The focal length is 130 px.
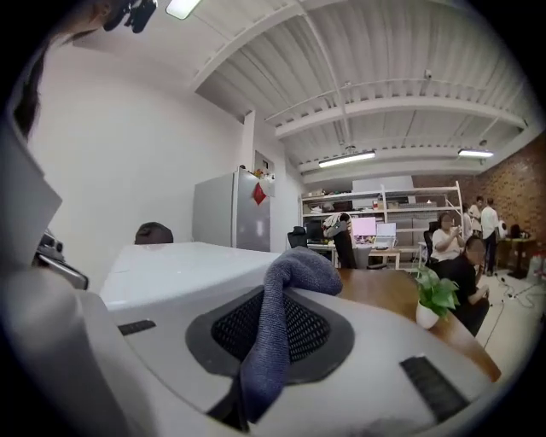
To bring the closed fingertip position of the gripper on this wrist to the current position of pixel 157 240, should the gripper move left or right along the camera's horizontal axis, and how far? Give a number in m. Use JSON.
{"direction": "left", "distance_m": 0.744}

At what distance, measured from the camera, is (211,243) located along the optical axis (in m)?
0.94

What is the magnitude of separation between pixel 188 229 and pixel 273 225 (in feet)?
4.08

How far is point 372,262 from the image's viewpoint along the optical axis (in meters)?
2.17

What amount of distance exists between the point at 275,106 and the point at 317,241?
279.6cm

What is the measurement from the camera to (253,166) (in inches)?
63.79

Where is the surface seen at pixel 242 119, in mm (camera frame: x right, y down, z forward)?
(-535, -1690, 1834)

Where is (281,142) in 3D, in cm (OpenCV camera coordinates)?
(15.3, -154.2, 236.7)

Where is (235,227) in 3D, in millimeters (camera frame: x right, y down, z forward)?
(-256, 52, 836)

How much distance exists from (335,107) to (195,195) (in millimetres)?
2321

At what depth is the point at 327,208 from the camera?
4.05m

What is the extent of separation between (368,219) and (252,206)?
2.30m

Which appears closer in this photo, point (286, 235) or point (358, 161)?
point (286, 235)

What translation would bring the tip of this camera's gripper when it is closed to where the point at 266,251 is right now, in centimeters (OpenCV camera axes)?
(-6.8, 25.3, 111.3)

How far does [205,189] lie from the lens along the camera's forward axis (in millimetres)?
1023

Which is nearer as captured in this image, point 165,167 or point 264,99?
point 165,167

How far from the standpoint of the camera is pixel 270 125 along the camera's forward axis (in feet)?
6.58

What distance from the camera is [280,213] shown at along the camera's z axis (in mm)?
2214

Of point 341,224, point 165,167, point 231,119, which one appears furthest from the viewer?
point 231,119

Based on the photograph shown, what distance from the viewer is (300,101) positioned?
1.51 metres

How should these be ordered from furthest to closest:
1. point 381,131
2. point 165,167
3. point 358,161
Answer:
point 358,161
point 381,131
point 165,167

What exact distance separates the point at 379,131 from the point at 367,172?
124.4 centimetres

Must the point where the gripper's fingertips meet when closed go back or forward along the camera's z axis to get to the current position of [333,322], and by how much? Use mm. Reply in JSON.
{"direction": "back", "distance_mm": 44}

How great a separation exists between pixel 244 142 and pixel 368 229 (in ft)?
8.65

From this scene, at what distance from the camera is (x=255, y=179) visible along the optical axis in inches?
41.68

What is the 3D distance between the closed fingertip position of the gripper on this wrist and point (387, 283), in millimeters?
945

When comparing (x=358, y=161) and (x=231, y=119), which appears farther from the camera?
(x=358, y=161)
